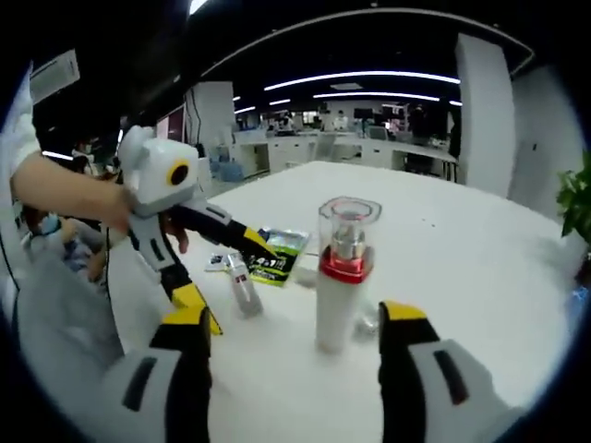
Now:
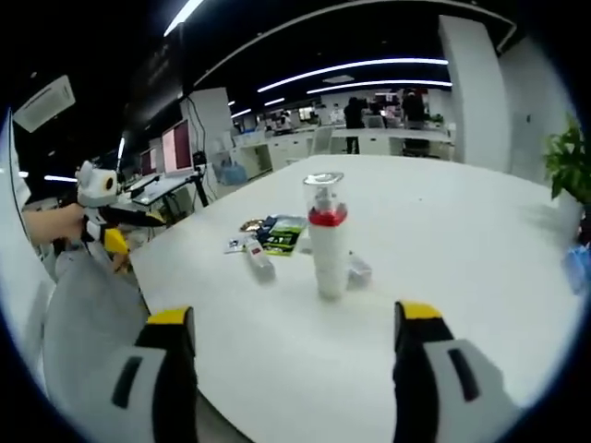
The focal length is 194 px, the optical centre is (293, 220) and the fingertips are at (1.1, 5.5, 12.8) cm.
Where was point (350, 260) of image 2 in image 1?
[362, 309]
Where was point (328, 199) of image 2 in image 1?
[352, 243]
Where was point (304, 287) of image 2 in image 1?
[297, 330]
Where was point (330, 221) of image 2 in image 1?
[351, 273]
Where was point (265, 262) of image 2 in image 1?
[252, 295]
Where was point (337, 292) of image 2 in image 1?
[340, 346]
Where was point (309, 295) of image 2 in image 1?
[303, 343]
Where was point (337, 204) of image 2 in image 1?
[363, 249]
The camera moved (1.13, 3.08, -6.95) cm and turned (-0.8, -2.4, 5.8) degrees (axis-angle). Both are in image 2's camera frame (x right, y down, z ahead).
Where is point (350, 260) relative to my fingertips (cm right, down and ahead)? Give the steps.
Same point in image 1: (362, 309)
Lens distortion: too large to triangulate
Depth ~ 27.5 cm
Right of the camera ~ 8.4 cm
Down from the camera ~ 6.0 cm
From the fingertips = (right, down, depth) - fingertips = (8.4, 6.0, 27.5) - (1.1, 5.5, 12.8) = (7.3, 0.5, 14.7) cm
Between the fingers? no
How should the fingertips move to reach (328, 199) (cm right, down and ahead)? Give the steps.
Same point in image 1: (352, 243)
Lens distortion: small
With the camera's turn undone = (352, 243) rotated by (0.8, 2.4, -5.8) degrees = (363, 234)
Parallax in x = 363 - 328 = 35 px
Pixels from centre = 363 - 293 = 70 px
Depth = (focal length * move right - pixels from centre * move ahead) / parallax = (194 * 1.13 - 70 * (-6.95)) / 35 = (219.22 - (-486.5)) / 35 = 705.72 / 35 = 20.2 cm
Right of the camera = (x - centre x) * depth / focal length = (328 - 293) * 20.2 / 194 = 3.6 cm
Down from the camera = (y - centre y) * depth / focal length = (199 - 220) * 20.2 / 194 = -2.2 cm
From the fingertips = (right, down, depth) - fingertips = (3.6, -2.2, 20.2) - (1.1, 5.5, 12.8) = (2.5, -7.7, 7.4) cm
Between the fingers? no
